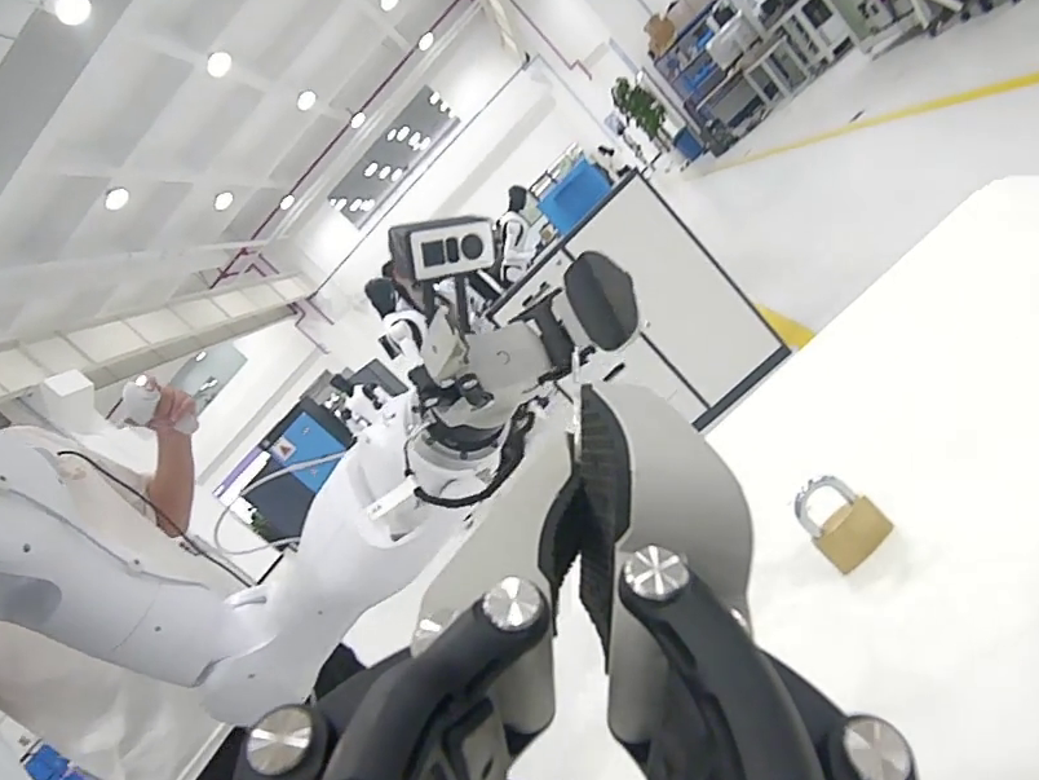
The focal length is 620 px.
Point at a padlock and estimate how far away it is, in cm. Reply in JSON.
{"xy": [856, 528], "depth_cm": 38.2}
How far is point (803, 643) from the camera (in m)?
0.378
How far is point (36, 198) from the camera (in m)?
3.901
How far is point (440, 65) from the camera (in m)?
5.880
